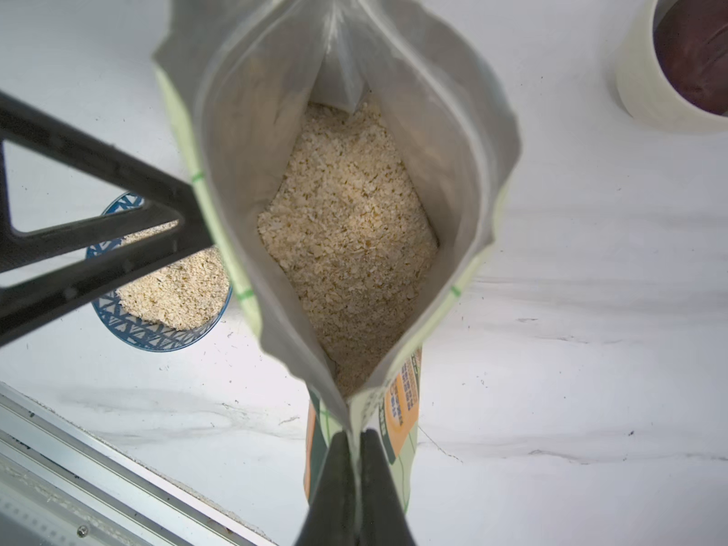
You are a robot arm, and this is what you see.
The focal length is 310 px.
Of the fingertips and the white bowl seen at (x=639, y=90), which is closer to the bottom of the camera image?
The fingertips.
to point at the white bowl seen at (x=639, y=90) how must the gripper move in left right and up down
Right 21.2 cm, then up 10.0 cm.
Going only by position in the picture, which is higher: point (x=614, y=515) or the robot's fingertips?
The robot's fingertips.
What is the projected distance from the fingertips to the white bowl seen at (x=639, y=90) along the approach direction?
20.2 cm.
